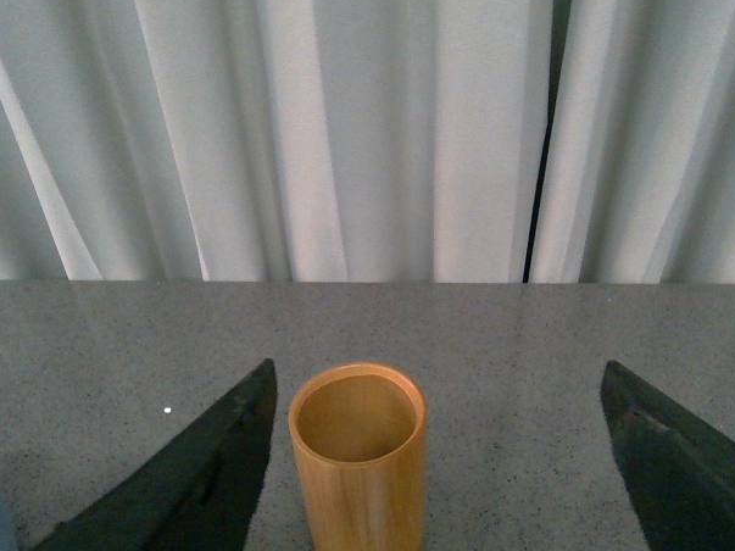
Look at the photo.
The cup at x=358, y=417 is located 9.5 inches from the end effector's fingertips.
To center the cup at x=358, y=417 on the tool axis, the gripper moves 1.2 inches left and 7.2 inches down.
